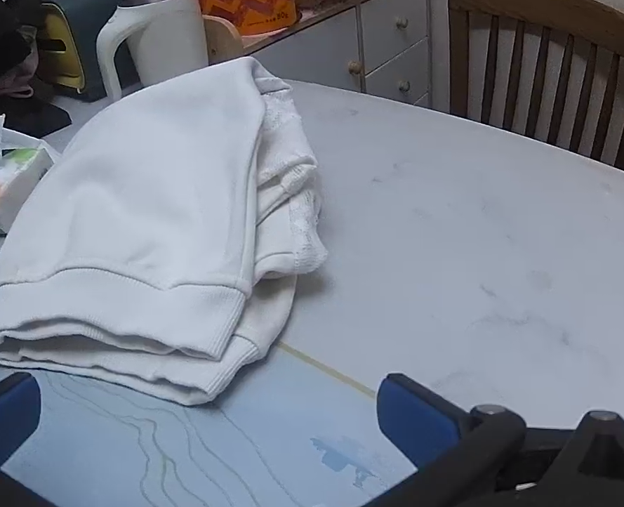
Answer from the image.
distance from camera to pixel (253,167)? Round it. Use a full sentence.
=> The depth of pixel (253,167) is 32 cm.
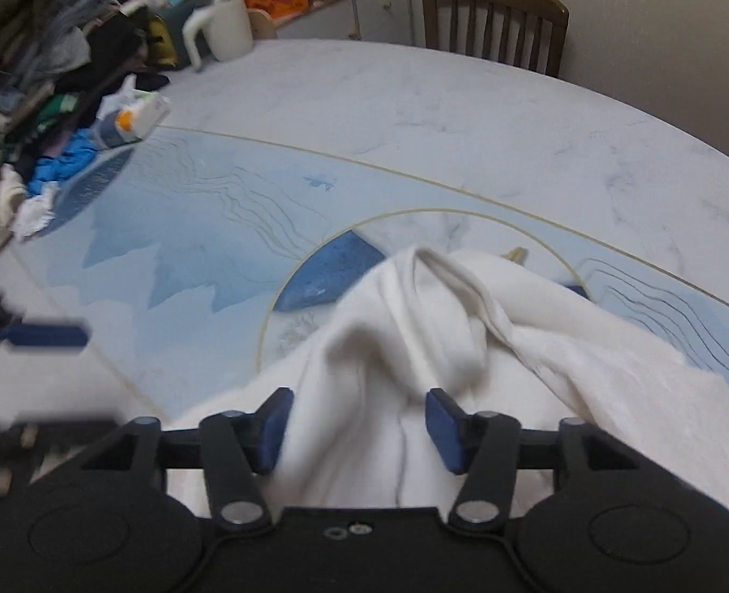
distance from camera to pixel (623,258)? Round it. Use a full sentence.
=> The depth of pixel (623,258) is 30 cm.
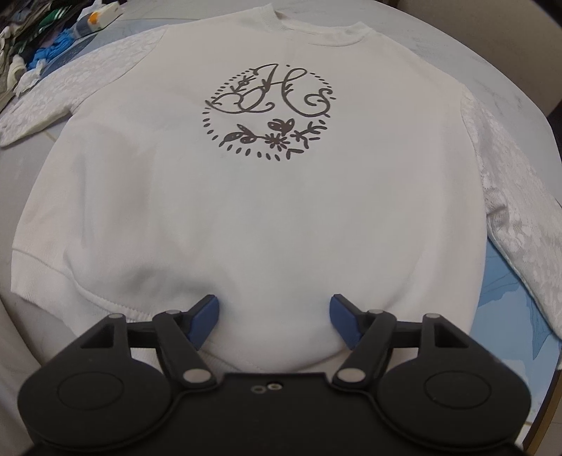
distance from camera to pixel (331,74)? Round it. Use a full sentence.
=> The depth of pixel (331,74) is 23 cm.
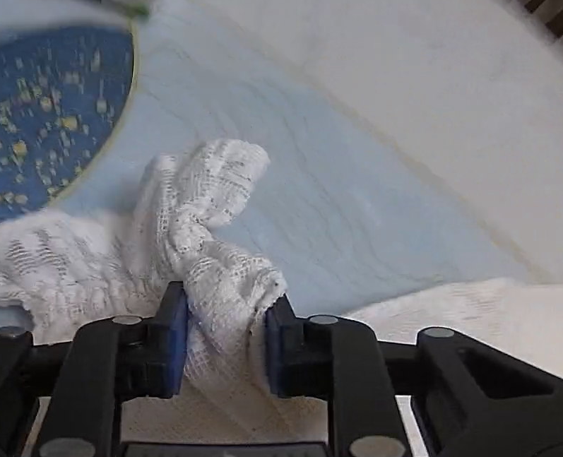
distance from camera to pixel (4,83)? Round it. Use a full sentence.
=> The depth of pixel (4,83) is 21 cm.
